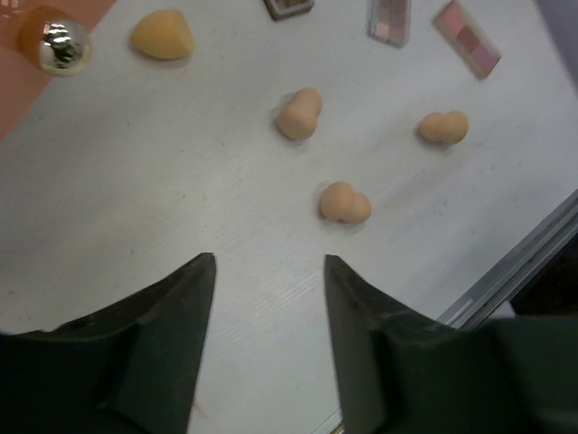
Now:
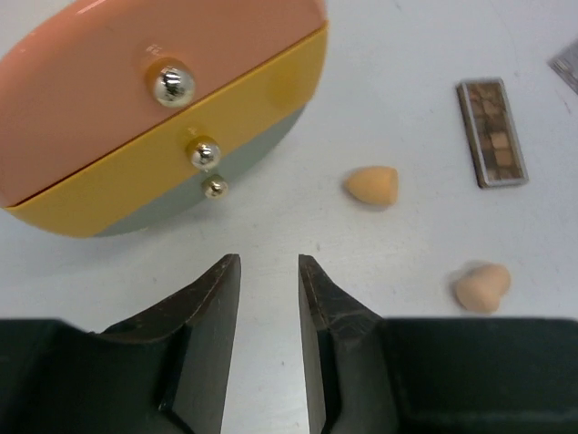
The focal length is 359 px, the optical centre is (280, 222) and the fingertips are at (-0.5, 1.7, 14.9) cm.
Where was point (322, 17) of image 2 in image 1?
out of view
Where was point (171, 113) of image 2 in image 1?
out of view
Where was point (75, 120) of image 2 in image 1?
out of view
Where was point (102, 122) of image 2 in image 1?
out of view
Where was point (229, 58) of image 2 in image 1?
out of view
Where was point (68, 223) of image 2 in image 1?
out of view
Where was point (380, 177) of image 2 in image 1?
[164, 21]
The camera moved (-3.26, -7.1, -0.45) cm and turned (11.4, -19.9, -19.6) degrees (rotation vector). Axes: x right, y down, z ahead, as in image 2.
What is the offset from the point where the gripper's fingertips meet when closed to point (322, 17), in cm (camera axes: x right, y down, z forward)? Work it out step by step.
In image 1: out of view, so can't triangulate
Depth ≈ 21.0 cm
Right of the camera = (x − centre x) × depth / focal length = (322 − 280) × 21.0 / 359 = 2.5 cm
Down from the camera = (y − centre y) × depth / focal length = (17 − 222) × 21.0 / 359 = -12.0 cm
From the fingertips = (right, down, depth) − fingertips = (2.5, -12.0, 21.0) − (-0.5, 1.7, 14.9) = (3.0, -13.7, 6.1) cm
Would the fingertips close on that exact spot? no
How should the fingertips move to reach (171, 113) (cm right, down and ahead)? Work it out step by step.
In image 1: out of view, so can't triangulate
Depth ≈ 19.8 cm
Right of the camera = (x − centre x) × depth / focal length = (171 − 280) × 19.8 / 359 = -6.0 cm
Down from the camera = (y − centre y) × depth / focal length = (113 − 222) × 19.8 / 359 = -6.0 cm
From the fingertips = (right, down, depth) − fingertips = (-6.0, -6.0, 19.8) − (-0.5, 1.7, 14.9) = (-5.5, -7.7, 4.9) cm
Would the fingertips close on that exact spot? no
